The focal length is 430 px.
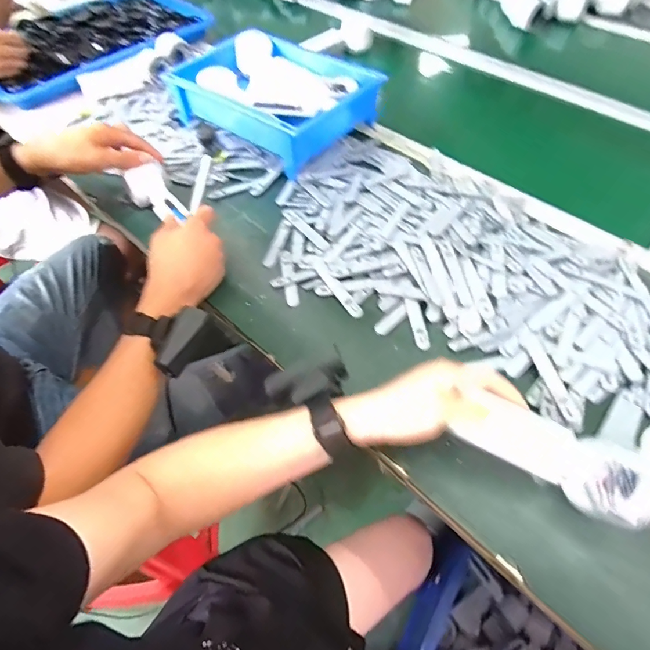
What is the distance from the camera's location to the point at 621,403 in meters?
0.44

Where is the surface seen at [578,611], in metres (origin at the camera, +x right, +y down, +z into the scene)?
(0.218, 0.246, 0.372)

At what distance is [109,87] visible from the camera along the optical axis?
0.86m

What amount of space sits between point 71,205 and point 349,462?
940mm

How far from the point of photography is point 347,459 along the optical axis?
118.6 centimetres

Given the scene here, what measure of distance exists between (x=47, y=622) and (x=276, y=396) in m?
0.20

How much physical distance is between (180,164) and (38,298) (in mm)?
378

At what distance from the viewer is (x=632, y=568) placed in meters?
0.35

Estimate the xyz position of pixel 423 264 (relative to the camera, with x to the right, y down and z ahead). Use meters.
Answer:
(0.121, -0.074, 0.532)

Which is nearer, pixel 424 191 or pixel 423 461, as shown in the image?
pixel 423 461

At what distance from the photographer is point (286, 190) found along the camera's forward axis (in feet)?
2.15

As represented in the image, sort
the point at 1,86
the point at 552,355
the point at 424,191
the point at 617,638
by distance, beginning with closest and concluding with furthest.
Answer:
the point at 617,638
the point at 552,355
the point at 424,191
the point at 1,86

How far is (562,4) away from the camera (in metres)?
1.01

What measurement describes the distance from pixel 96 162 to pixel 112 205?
2.91 inches

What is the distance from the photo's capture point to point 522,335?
18.71 inches

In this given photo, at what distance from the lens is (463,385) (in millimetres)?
354

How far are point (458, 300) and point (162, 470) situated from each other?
353 mm

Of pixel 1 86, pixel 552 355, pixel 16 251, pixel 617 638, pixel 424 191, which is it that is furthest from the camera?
pixel 16 251

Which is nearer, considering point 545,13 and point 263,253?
point 263,253

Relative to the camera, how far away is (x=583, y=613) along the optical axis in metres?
0.37

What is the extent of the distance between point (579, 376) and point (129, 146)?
2.141 ft

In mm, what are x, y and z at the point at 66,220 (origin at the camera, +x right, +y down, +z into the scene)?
(-607, -245, 1018)

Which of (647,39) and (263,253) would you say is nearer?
(263,253)
